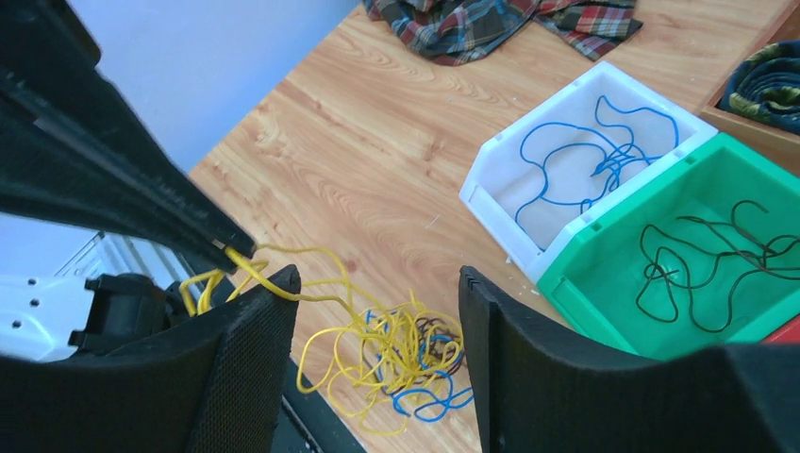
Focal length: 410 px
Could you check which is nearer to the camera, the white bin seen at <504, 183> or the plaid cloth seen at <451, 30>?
white bin

